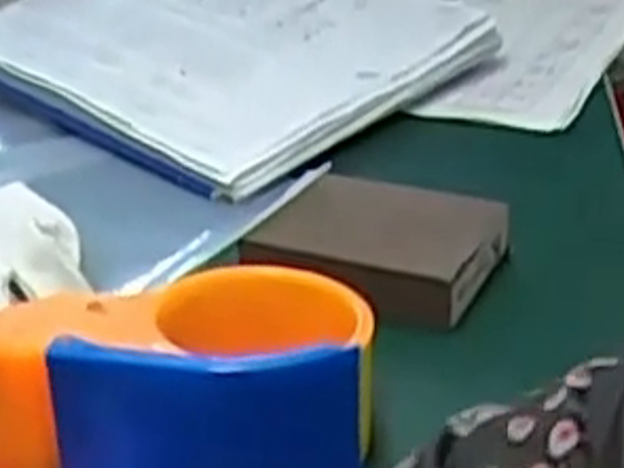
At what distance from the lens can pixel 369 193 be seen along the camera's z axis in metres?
0.580

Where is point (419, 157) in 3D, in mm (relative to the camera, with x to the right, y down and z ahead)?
(58, -41, 705)

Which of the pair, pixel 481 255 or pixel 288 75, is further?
pixel 288 75

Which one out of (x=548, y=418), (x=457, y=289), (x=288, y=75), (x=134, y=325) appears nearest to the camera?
(x=548, y=418)

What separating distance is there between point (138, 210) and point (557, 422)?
0.397 metres

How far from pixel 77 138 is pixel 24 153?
0.034 meters

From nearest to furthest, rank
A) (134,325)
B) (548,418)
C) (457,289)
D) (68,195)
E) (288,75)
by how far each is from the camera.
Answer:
1. (548,418)
2. (134,325)
3. (457,289)
4. (68,195)
5. (288,75)

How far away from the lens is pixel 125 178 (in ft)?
2.246

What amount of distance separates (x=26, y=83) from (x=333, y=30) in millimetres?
187

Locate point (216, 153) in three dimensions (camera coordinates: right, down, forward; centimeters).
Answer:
(-4.8, -4.1, 65.3)

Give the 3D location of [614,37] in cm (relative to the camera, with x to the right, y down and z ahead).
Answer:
(18.0, -11.8, 79.5)

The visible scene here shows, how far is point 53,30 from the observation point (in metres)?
0.804

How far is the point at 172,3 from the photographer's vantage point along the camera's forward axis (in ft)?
2.755

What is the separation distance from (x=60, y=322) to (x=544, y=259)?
405mm

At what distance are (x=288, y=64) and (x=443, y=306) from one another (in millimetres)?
240

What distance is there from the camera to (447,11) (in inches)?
31.07

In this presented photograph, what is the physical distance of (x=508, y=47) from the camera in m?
0.796

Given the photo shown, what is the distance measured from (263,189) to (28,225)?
131 millimetres

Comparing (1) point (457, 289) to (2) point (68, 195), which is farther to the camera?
(2) point (68, 195)

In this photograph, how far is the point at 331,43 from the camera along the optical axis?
762 millimetres

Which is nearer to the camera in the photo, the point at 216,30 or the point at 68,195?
the point at 68,195

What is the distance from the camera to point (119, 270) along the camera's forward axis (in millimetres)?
630

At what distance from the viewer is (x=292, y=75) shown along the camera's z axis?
2.371 feet
